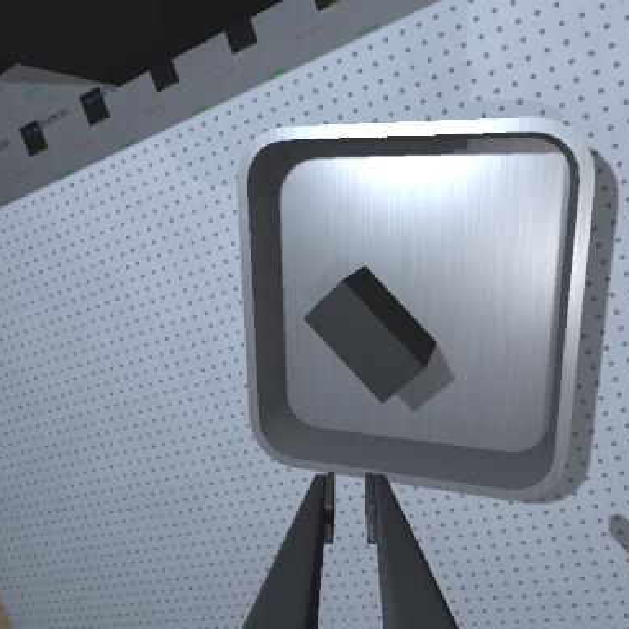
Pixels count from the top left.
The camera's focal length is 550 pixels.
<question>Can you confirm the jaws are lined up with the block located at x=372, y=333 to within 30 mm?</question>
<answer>Yep.</answer>
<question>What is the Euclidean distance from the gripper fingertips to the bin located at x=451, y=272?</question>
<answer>roughly 295 mm</answer>
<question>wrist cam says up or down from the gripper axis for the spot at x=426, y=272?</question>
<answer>Up, in the camera frame.</answer>
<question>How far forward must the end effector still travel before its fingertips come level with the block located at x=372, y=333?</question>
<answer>The block located at x=372, y=333: 239 mm.</answer>
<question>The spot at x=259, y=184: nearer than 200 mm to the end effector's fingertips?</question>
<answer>Nope.</answer>
